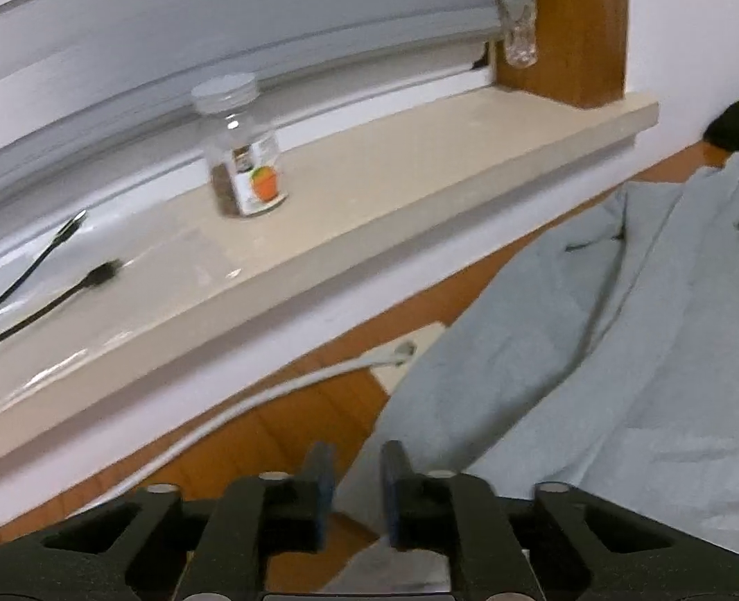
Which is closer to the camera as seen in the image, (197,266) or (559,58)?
(197,266)

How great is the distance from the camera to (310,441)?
0.326 metres

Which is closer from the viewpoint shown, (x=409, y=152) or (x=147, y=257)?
(x=147, y=257)

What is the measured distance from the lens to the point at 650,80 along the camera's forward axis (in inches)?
20.10

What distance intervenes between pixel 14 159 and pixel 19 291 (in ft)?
0.274

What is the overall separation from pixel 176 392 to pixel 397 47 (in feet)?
1.013

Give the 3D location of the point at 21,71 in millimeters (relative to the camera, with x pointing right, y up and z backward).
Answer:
(-208, 141, -240)

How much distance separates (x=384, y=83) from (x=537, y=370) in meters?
0.271

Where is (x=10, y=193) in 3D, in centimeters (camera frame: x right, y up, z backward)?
(-22.7, 7.0, -26.7)

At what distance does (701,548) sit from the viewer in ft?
0.206

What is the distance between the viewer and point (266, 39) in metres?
0.322

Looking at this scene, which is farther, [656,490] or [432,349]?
[432,349]

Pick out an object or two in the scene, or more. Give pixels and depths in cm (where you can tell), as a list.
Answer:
- pale window sill (277, 257)
- light grey sweatshirt (657, 373): 32.7 cm
- white cable (270, 393)
- clear jar (242, 159)

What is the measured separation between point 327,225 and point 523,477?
184 millimetres

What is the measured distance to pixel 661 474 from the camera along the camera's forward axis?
268 millimetres

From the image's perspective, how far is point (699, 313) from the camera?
367mm

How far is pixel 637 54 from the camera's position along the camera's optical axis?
1.555 feet

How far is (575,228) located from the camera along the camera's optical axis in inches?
17.32
